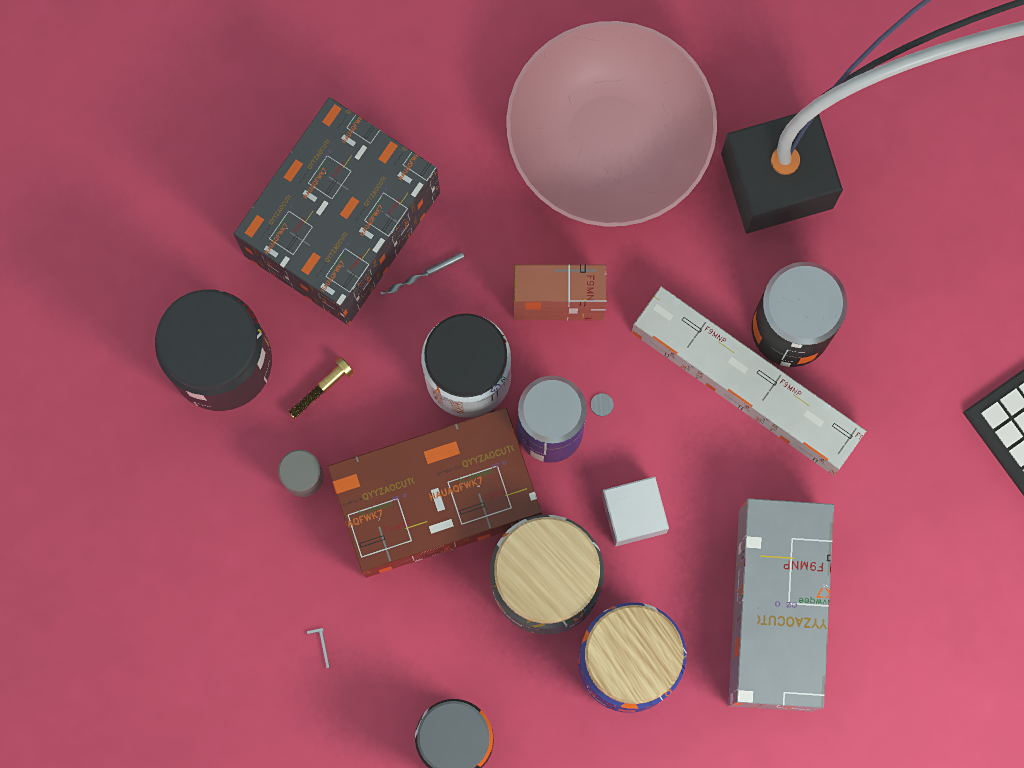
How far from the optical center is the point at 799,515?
2.23 m

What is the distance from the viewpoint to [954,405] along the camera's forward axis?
2334mm

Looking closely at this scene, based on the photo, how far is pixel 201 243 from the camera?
235.6 cm

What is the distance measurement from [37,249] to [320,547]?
0.34 meters

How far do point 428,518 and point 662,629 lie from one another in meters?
0.21

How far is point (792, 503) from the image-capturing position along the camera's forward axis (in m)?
2.23

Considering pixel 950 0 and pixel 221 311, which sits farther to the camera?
pixel 950 0

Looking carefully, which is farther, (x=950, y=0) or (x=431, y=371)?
(x=950, y=0)

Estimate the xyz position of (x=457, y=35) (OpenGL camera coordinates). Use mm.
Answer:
(-46, 292, -2381)

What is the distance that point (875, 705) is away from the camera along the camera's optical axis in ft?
7.54

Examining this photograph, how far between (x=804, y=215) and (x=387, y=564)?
45.0 centimetres

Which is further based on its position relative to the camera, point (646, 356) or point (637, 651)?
point (646, 356)

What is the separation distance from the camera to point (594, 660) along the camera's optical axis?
218.2 cm

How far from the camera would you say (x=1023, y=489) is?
7.582 ft

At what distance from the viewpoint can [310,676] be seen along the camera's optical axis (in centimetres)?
230.3

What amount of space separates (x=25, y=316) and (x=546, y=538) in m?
0.48

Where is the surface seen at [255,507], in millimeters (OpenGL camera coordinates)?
(-209, -101, -2324)
